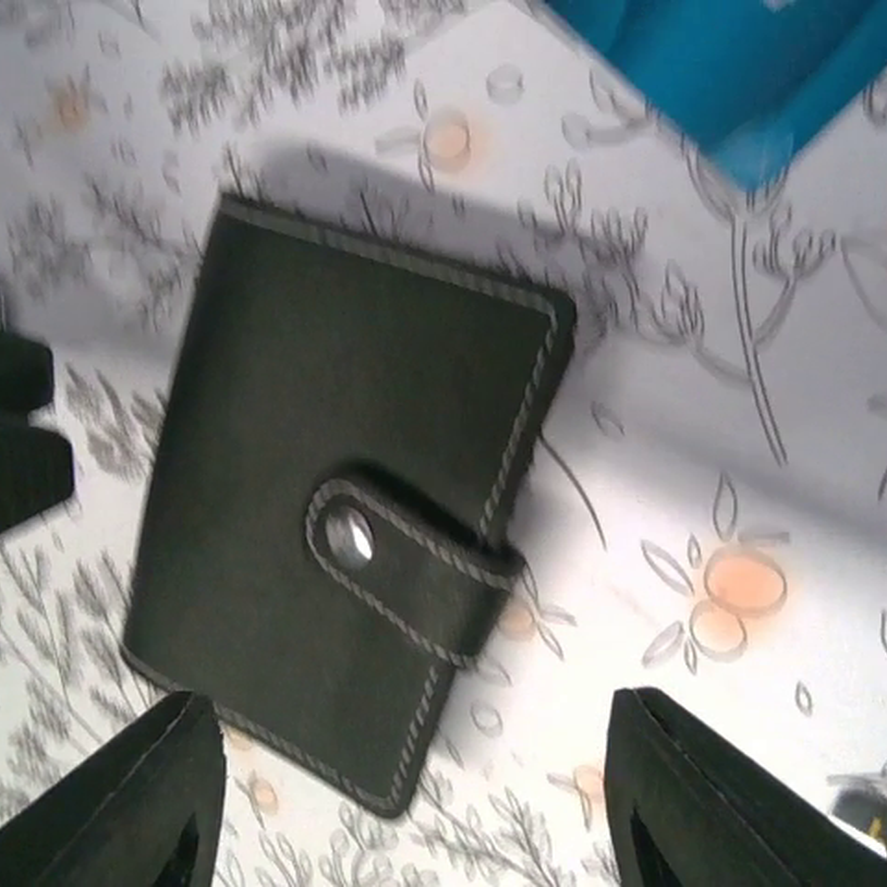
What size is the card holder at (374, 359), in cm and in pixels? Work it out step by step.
Actual span ≈ 10.1 cm
Opposite edges: (278, 749), (404, 247)
Apparent span = √((404 − 278)² + (749 − 247)²) = 518 px
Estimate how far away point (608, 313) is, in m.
0.136
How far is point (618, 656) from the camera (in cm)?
14.5
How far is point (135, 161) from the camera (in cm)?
17.6
